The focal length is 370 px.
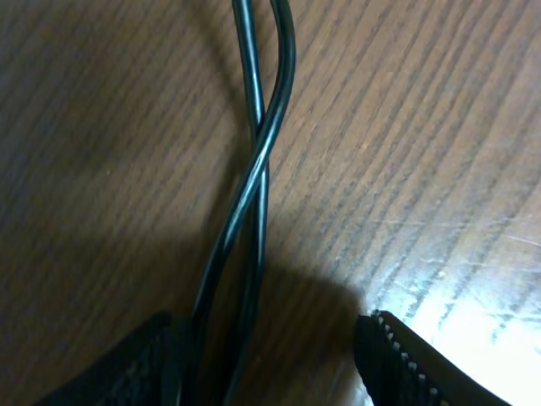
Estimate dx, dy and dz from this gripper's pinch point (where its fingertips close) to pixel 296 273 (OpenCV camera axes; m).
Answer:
(0.007, -0.014, 0.008)

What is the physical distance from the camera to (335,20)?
112 mm

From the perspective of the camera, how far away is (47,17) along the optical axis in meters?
0.110

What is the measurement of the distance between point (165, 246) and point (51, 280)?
3.3 centimetres

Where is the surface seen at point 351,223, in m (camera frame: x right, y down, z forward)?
(0.023, 0.006, 0.105)

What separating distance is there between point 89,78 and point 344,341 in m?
0.106

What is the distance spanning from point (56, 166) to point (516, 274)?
137 mm

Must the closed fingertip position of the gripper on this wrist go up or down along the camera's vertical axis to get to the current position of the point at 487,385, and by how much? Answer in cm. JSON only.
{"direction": "down", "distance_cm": 1.7}

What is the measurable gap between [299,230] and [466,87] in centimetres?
6.8

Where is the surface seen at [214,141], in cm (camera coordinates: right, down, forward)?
(-1.6, -1.8, 10.7)

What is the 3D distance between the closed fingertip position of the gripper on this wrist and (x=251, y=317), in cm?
0.7

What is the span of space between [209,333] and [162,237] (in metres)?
0.029

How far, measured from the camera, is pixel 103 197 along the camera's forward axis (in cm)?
10.4

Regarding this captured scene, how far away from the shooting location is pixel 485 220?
106mm

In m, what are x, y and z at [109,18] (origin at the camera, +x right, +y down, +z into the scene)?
(-0.048, -0.056, 0.110)

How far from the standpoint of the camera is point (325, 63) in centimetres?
11.0

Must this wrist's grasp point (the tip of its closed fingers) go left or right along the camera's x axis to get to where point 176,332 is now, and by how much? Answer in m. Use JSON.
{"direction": "left", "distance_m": 0.024}

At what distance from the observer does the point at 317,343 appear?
101 mm

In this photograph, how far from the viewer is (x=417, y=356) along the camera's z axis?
7.1 centimetres

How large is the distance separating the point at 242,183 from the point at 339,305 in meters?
0.044

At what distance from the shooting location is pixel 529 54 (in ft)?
0.369

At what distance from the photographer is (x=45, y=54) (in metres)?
0.108
